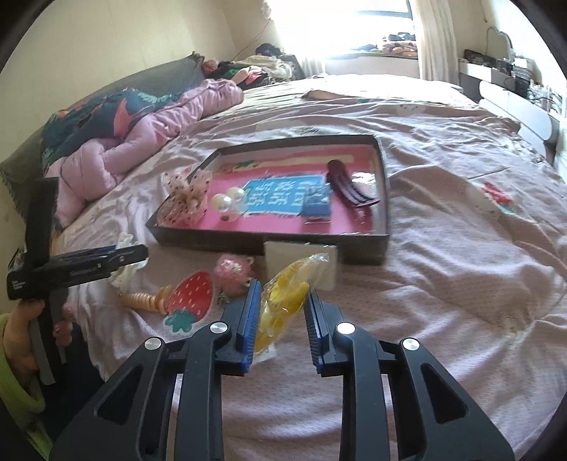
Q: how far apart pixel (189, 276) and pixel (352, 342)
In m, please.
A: 0.207
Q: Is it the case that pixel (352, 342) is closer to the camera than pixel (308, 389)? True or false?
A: true
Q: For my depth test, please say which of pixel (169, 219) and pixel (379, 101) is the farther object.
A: pixel (379, 101)
